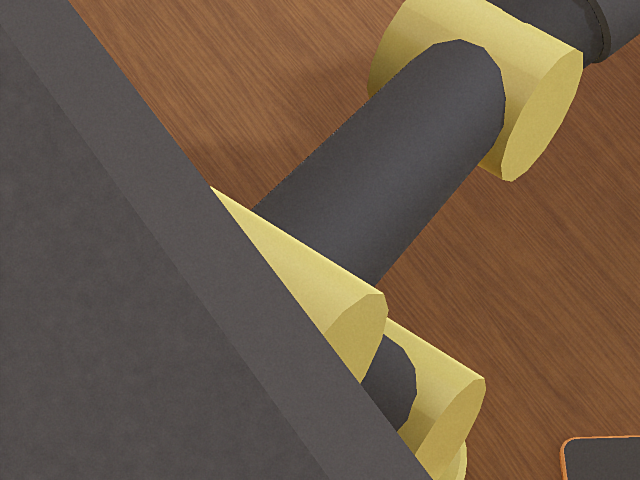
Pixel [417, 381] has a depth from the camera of 36.6 inches.
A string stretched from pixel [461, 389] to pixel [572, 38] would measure 8.5 inches.
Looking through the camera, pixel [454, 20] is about 38.5 inches away.
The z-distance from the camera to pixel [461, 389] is 36.6 inches.
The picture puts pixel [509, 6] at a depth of 39.1 inches.
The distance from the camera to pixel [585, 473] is 40.9 inches.
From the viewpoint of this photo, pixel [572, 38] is 39.2 inches away.
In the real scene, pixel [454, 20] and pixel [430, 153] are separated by 5.6 inches, point to point.
